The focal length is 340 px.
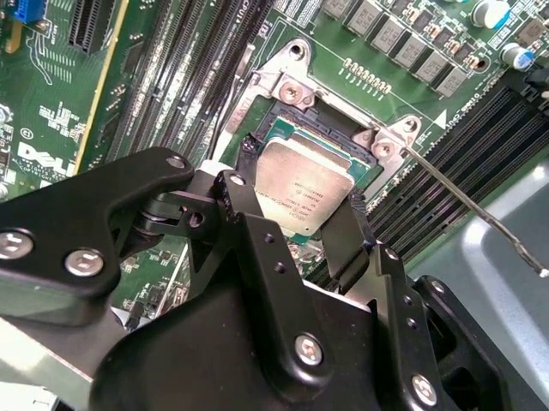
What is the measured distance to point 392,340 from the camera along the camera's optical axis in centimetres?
7.9

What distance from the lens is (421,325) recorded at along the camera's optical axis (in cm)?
8.8

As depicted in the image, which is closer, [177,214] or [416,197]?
[177,214]

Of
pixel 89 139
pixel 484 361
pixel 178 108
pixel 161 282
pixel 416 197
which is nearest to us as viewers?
pixel 484 361

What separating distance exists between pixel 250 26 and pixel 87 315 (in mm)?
104

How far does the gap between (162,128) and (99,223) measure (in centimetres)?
7.9

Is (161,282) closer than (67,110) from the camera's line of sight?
No

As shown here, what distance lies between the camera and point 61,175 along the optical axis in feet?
0.519

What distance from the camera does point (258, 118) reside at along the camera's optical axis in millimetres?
138

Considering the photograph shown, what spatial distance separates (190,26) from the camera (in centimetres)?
11.8

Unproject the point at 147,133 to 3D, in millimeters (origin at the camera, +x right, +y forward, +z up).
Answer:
(-53, 142, 30)

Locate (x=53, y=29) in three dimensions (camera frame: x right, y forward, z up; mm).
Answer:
(-79, 121, 63)

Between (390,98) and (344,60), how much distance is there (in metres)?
0.024

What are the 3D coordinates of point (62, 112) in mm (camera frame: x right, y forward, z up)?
(-88, 140, 38)

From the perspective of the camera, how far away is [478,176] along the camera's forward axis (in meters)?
0.153

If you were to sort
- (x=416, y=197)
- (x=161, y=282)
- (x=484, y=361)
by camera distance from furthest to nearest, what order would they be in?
(x=161, y=282), (x=416, y=197), (x=484, y=361)

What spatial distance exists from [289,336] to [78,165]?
9.6cm

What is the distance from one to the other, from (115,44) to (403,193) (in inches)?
5.05

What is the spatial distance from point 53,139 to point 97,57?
0.148 ft

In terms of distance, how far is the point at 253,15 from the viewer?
11.7 centimetres

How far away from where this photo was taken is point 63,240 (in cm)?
6.3

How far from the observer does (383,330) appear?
8.4 centimetres

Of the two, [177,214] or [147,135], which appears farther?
[147,135]
